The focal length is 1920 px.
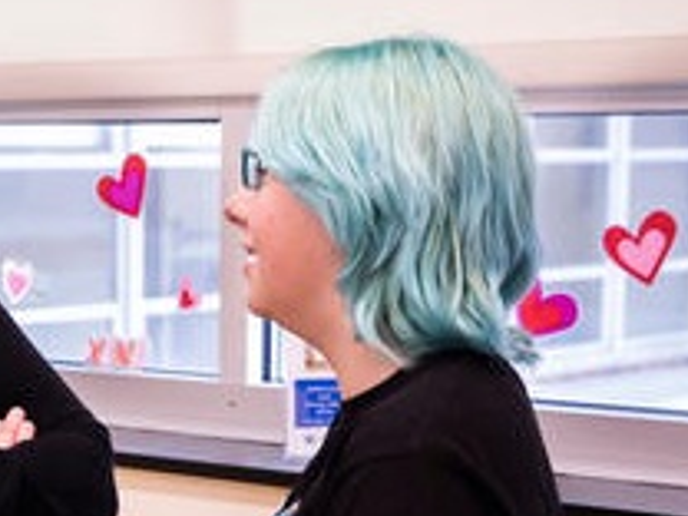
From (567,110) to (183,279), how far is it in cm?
78

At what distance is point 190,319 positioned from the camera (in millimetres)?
3180

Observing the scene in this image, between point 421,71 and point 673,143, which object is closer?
point 421,71

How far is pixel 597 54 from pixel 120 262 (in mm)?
965

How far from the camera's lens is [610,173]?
8.97 ft

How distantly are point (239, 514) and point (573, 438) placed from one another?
506mm

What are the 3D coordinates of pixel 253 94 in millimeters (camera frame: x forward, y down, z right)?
(2973, -251, -141)

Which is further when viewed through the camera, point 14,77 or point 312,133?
point 14,77

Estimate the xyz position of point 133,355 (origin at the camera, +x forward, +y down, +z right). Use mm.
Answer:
(3240, 165, -355)

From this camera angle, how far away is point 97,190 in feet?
10.6

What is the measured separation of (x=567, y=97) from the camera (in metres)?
2.71

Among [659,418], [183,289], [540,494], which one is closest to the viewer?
[540,494]

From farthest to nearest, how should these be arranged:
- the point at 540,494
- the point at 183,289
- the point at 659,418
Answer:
1. the point at 183,289
2. the point at 659,418
3. the point at 540,494

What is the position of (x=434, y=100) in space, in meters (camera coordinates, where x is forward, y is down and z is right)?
(1.35, -0.11, 0.06)

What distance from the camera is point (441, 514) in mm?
1238

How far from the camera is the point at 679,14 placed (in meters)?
2.62

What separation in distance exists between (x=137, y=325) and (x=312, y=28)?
2.10 ft

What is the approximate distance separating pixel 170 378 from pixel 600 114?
2.87ft

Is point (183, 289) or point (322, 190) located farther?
point (183, 289)

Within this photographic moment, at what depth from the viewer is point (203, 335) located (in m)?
3.17

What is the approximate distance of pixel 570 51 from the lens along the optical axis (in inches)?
105

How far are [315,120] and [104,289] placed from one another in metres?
1.95

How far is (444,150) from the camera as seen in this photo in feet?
4.40
